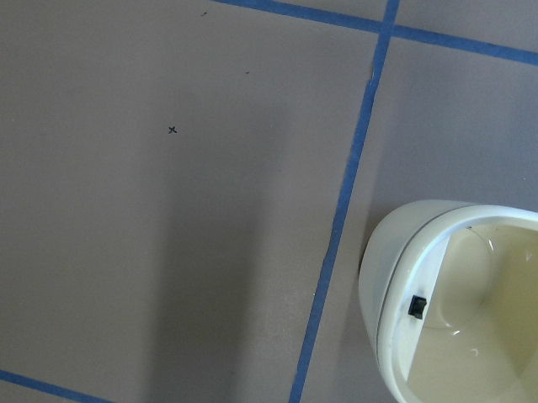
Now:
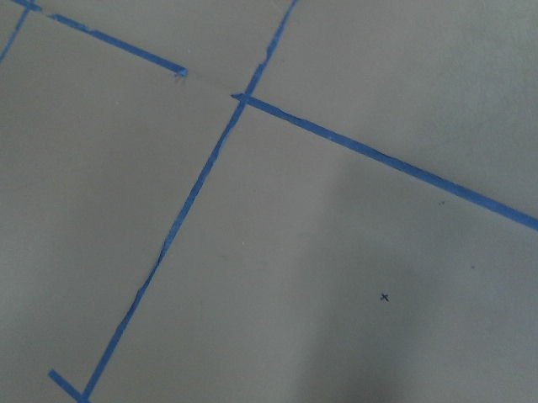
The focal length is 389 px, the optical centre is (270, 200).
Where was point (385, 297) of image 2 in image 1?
[172, 129]
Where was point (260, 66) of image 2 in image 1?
out of view
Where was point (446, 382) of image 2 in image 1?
[249, 194]
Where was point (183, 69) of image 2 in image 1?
out of view
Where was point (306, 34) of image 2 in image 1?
out of view
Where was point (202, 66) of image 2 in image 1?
out of view
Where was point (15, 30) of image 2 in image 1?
out of view
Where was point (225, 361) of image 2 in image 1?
[34, 248]
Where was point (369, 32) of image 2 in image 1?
out of view
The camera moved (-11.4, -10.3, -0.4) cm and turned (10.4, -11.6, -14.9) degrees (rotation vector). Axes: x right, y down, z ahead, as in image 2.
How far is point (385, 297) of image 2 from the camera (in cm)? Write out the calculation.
In image 1: (172, 129)
Lens distortion: small
With the camera's turn undone = (172, 129) rotated by (-10.4, 11.6, 14.9) degrees = (265, 189)
Shift in x = 265 − 385 = -120 px
Pixels from centre = 265 − 270 = -5 px
Depth = (focal length × move right − pixels from centre × move ahead) / shift = (389 × (-11.4) − (-5) × (-0.4)) / (-120) = (-4434.6 − 2) / (-120) = -4436.6 / (-120) = 37.0 cm
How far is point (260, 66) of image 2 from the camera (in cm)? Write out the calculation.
In image 1: out of view, so can't triangulate
Depth ≈ 45.5 cm
